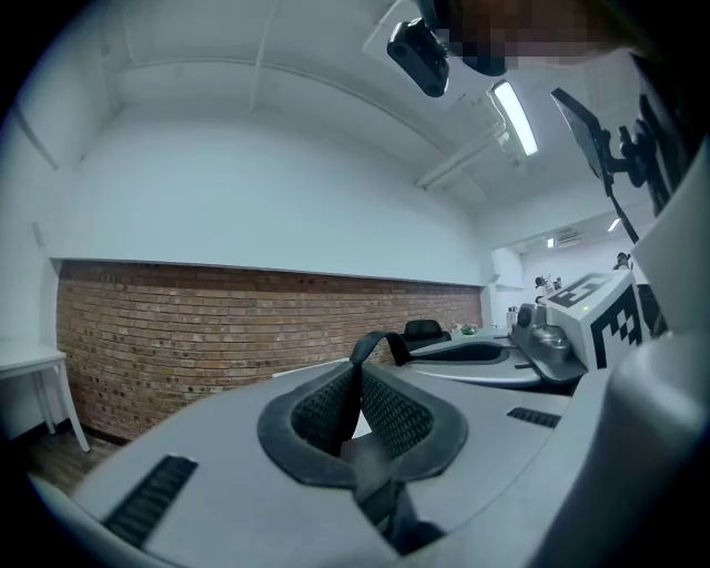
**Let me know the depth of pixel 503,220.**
Close to 2407 millimeters.

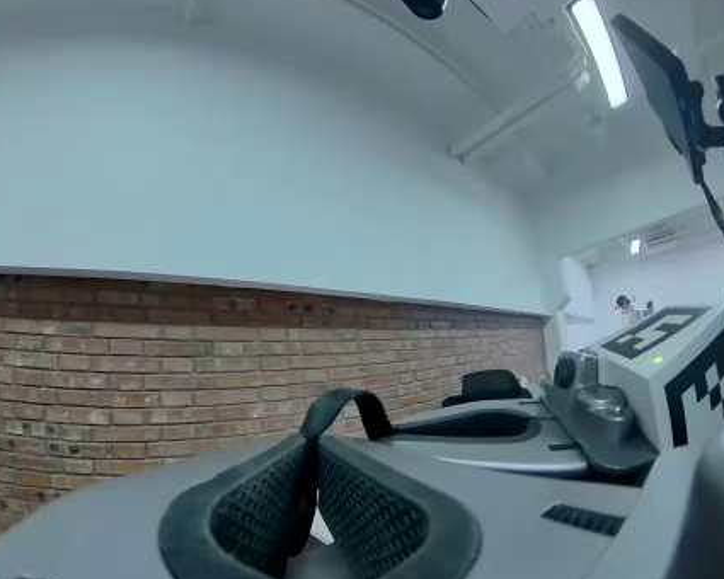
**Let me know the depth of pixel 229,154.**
Close to 895 millimeters.

